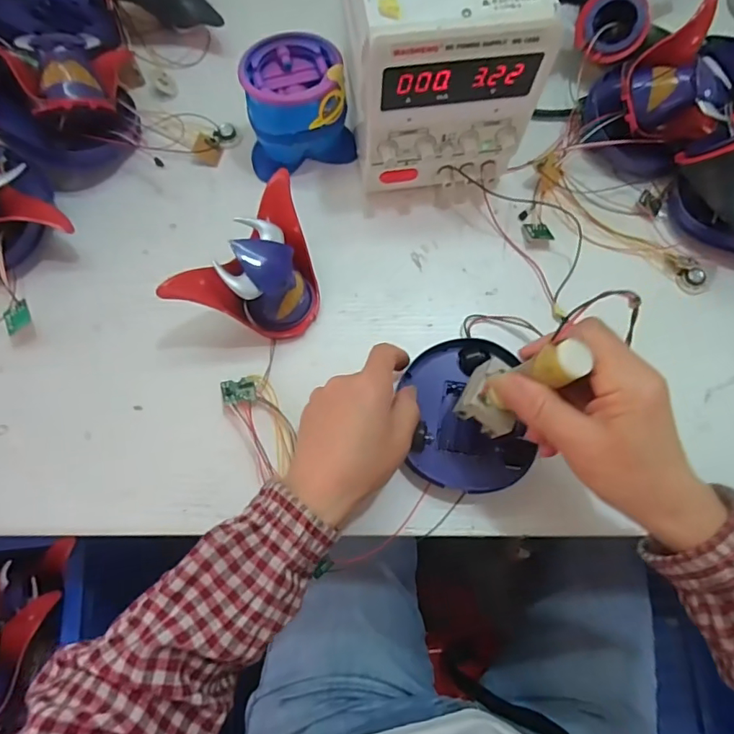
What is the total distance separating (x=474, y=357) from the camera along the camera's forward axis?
37.2cm

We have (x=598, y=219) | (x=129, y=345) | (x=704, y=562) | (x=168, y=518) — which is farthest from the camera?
(x=598, y=219)

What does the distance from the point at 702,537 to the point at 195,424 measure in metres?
0.331

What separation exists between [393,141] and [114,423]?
0.305 m

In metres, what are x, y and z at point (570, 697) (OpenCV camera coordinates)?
(0.194, 0.315, 0.483)

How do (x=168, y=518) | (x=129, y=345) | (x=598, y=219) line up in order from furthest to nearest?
(x=598, y=219), (x=129, y=345), (x=168, y=518)

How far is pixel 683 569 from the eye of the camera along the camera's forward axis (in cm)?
26.7

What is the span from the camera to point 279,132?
414 mm

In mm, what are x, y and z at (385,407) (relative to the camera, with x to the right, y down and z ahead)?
(12, 26, 323)

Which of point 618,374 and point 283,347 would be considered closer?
point 618,374

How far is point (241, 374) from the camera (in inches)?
15.69

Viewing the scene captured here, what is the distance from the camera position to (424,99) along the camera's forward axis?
14.10 inches

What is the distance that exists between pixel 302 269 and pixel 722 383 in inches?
13.79

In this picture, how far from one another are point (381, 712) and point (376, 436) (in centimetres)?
28.2

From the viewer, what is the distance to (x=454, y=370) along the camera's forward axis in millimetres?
385

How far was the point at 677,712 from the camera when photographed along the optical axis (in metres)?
0.671

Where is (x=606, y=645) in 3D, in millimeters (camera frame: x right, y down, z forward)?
(238, 278, 505)

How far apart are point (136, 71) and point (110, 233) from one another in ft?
0.537

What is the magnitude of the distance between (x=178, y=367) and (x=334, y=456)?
168 mm

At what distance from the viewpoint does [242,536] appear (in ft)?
0.944

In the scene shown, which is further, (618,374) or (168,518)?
(168,518)

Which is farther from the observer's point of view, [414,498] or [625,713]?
[625,713]

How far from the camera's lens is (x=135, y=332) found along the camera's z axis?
0.406 metres
